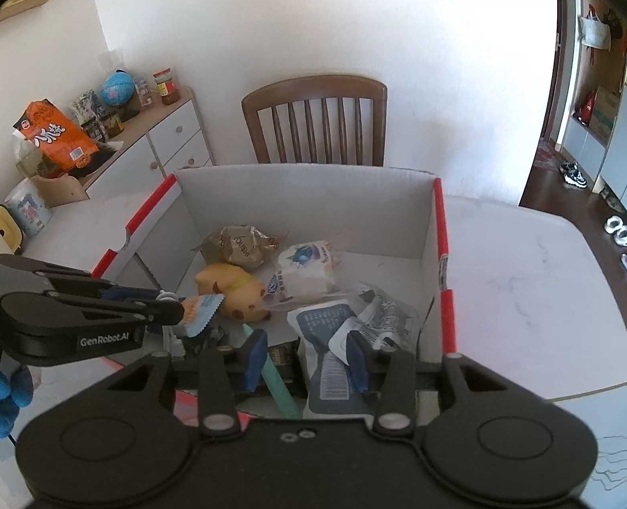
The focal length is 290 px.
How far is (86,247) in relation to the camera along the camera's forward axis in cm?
40.6

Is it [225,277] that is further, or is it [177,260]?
[177,260]

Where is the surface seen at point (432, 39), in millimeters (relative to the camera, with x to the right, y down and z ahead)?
(362, -655, 669)

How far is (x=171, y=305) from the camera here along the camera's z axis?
19.4cm

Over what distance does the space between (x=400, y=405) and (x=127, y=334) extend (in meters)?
0.136

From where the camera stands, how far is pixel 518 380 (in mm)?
203

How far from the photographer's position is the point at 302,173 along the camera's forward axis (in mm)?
265

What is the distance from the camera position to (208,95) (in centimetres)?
92.3

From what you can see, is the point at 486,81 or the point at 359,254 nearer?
the point at 359,254

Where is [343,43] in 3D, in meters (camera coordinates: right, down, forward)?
(0.094, -0.651, 0.741)

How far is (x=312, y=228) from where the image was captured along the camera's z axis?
0.309 m

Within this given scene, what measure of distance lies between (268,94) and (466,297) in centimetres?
80.2

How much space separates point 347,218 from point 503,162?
0.979 metres

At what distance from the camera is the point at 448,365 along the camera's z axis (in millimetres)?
79

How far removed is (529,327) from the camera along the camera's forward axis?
0.236 meters

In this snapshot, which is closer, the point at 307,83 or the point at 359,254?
the point at 359,254

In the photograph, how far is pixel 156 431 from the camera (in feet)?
0.150

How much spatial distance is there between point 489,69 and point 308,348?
995mm

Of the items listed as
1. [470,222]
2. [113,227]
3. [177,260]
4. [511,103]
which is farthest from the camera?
[511,103]

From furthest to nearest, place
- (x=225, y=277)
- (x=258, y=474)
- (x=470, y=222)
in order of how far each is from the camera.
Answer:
(x=470, y=222)
(x=225, y=277)
(x=258, y=474)

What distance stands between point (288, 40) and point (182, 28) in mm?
384

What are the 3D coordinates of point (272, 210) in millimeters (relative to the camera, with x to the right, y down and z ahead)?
(-42, -45, 303)

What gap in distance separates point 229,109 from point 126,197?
2.064 feet
